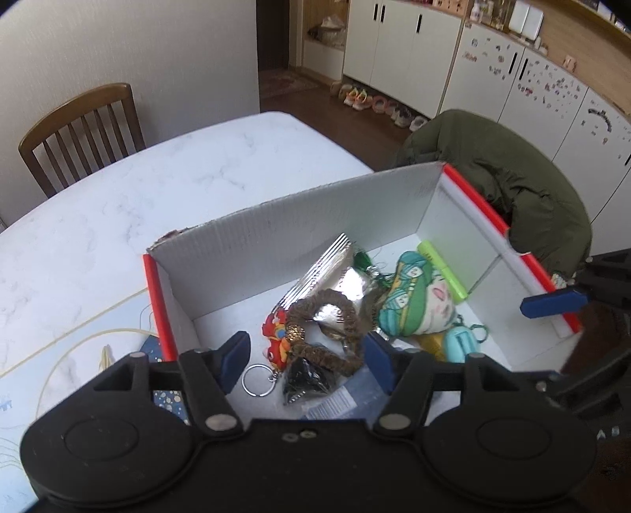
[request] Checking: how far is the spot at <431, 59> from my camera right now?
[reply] 54.8 inches.
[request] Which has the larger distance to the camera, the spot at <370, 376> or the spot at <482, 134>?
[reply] That's the spot at <482, 134>.
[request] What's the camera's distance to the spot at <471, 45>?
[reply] Estimated at 44.1 inches.
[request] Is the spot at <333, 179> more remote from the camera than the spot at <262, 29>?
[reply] No.
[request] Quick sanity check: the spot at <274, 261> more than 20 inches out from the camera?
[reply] No.
